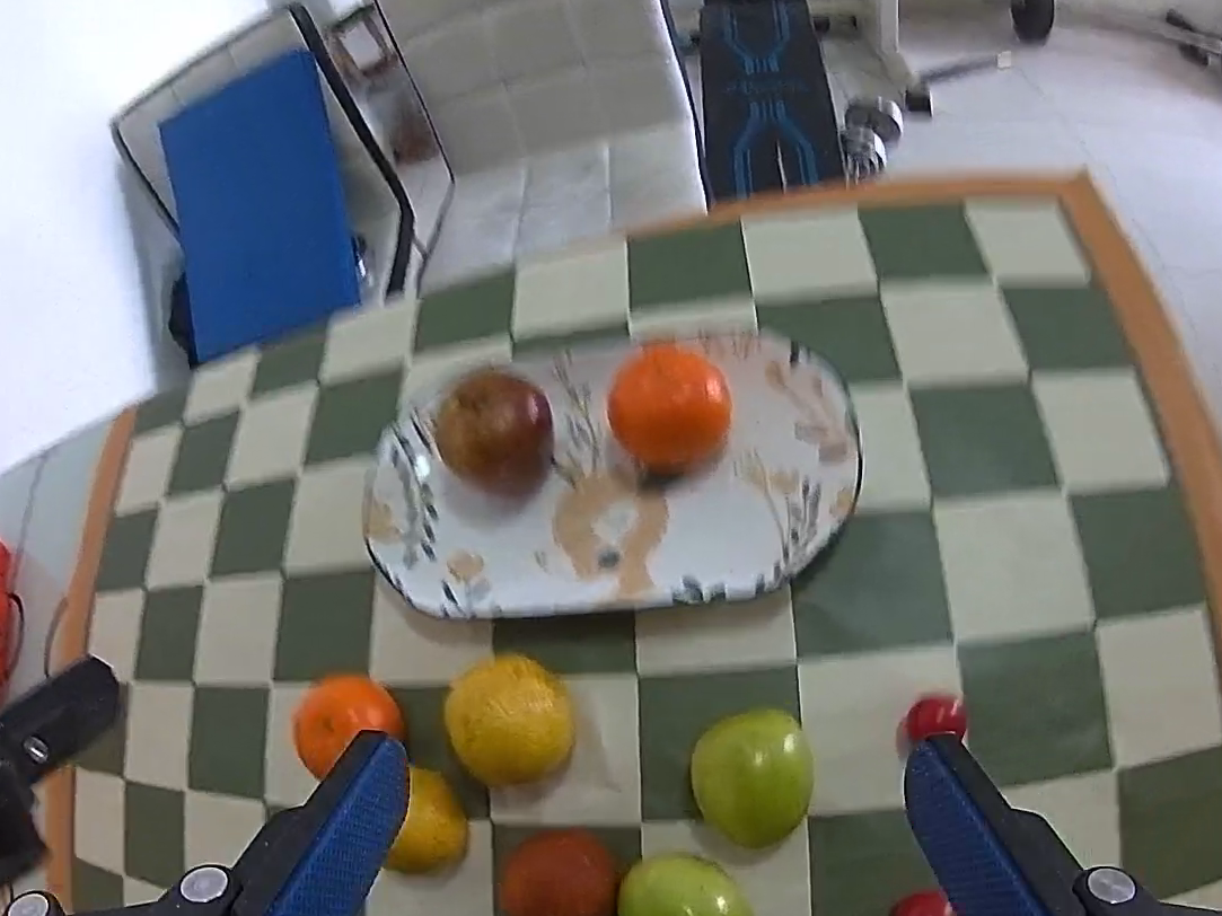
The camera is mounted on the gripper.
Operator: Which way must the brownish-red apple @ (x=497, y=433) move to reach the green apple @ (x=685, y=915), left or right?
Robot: Right
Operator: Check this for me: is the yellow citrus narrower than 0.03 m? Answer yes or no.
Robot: No
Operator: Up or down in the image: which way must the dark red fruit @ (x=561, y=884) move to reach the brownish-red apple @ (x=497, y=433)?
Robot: Up
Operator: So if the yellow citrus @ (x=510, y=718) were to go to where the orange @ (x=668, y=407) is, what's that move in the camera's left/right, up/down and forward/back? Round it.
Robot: 0.07 m right, 0.14 m up, 0.04 m forward
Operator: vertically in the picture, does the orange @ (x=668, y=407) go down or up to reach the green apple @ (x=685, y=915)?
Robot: Down
